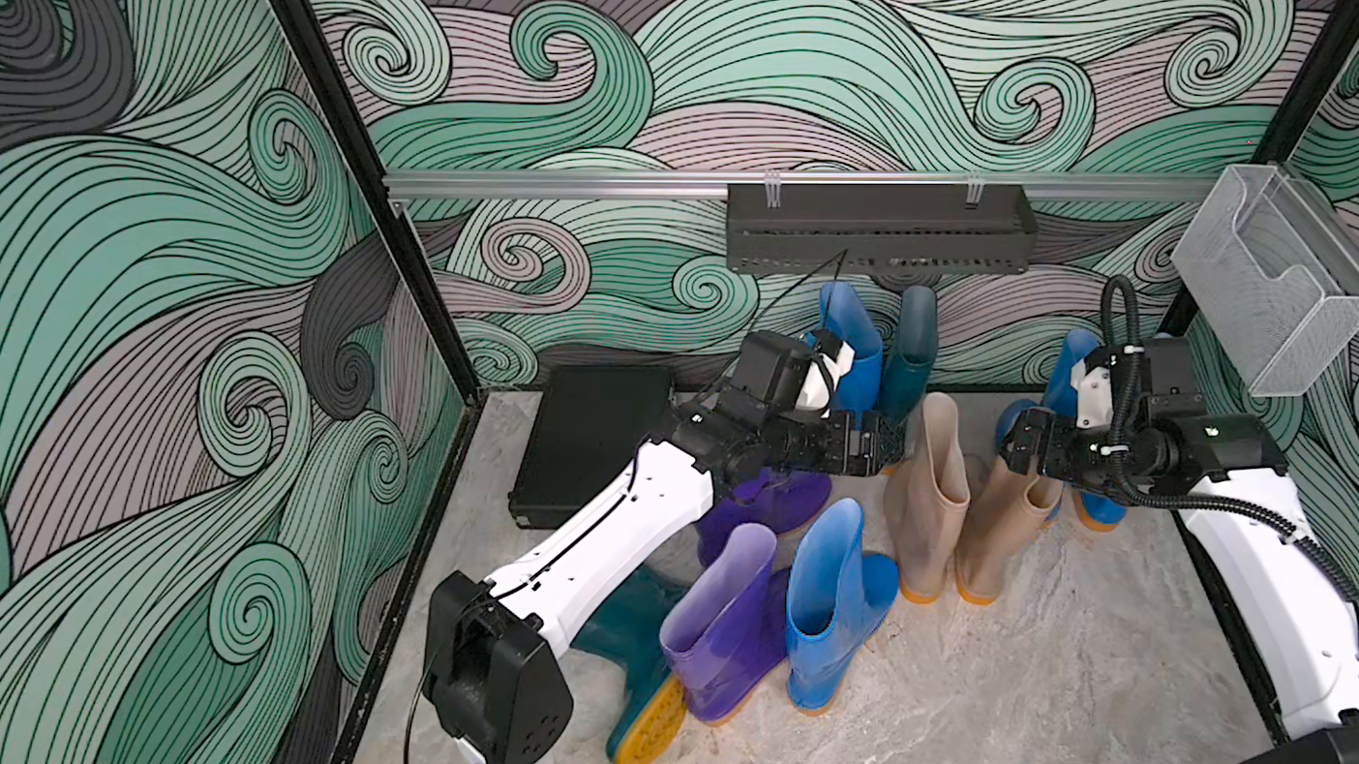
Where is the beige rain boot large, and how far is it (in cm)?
(923, 520), 81.5 cm
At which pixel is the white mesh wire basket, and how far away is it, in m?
(1270, 273), 0.804 m
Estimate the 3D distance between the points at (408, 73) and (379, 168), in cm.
14.1
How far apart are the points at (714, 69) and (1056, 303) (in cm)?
65.3
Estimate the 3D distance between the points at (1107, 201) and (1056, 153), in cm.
11.8
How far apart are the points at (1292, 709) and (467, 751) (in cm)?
56.7
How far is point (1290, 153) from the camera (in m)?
0.918
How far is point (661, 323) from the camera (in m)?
1.183
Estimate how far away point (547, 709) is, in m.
0.483
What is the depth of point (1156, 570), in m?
1.008
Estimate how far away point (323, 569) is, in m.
0.883
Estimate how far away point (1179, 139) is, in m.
0.942
